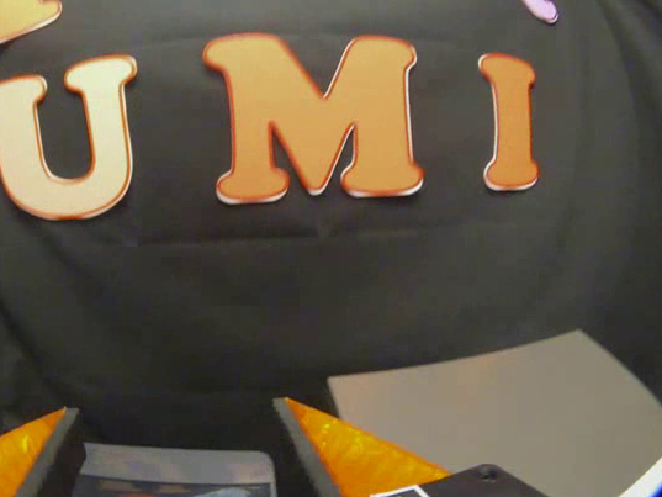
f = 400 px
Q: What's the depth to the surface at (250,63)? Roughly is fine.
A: 63 centimetres
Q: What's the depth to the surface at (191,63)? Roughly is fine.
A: 62 centimetres
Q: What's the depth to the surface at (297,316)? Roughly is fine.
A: 82 centimetres
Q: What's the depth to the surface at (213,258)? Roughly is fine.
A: 74 centimetres
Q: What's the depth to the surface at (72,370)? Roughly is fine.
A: 76 centimetres
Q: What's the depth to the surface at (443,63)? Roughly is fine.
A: 73 centimetres
